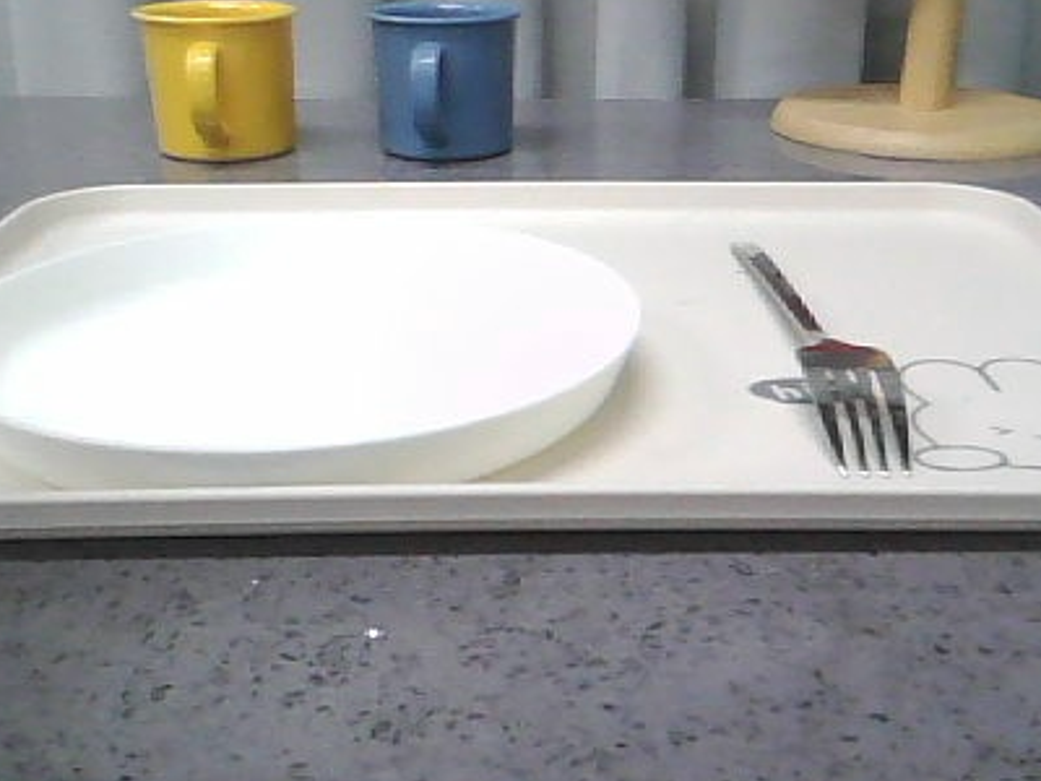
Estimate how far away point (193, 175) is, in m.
0.608
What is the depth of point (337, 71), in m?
0.770
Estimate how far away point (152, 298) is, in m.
0.403
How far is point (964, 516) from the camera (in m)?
0.268
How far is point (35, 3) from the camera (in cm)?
75.5
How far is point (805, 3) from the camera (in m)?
0.756
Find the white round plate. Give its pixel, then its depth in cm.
(53, 360), 36.4 cm
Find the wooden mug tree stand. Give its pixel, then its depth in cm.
(925, 115), 66.5 cm
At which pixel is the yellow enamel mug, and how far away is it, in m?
(222, 66), 0.588 m
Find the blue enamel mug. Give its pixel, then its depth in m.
(446, 63), 0.592 m
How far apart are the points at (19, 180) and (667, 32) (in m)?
0.444
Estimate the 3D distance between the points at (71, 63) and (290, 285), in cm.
43.2
